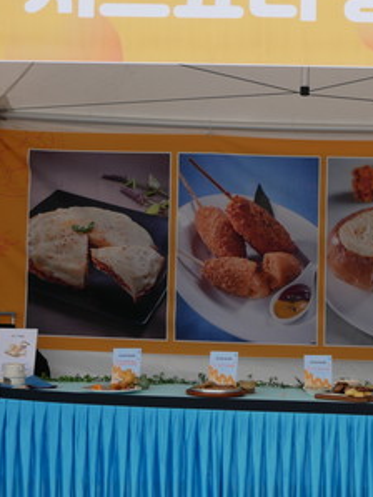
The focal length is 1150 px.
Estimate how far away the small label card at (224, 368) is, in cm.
624.0
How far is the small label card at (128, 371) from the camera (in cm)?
624.0
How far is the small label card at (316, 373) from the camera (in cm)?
622.0
